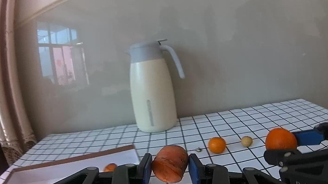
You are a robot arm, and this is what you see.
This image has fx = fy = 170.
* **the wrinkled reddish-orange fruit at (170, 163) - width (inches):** 1.1
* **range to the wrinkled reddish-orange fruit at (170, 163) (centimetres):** 13.7
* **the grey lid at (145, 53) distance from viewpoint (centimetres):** 47.0
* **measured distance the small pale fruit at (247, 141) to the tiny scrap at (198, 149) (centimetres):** 11.7
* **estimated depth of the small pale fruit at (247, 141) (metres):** 0.368
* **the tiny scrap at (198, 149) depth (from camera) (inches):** 15.9
